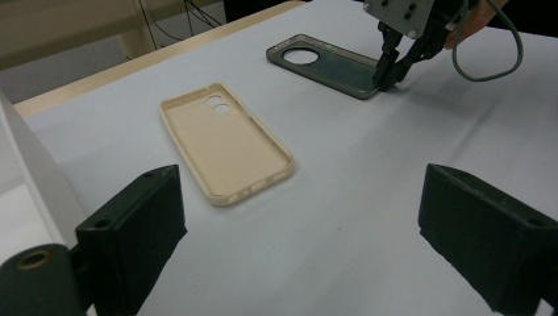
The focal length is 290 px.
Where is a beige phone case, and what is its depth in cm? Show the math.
Location: (224, 141)
Edge pixels: (186, 161), (257, 121)
Size in the image = sqrt((257 - 186)^2 + (161 - 121)^2) = 81 px
True size ≈ 8.3 cm
Distance = focal length * true size / size in the image = 290 * 8.3 / 81 = 29.7 cm
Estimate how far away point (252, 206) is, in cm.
22.7
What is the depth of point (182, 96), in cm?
33.0
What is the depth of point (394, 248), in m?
0.196
